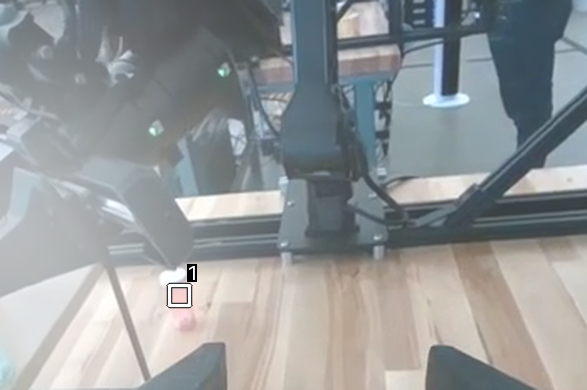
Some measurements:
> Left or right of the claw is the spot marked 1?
left
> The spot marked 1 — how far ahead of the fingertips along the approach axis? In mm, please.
404 mm
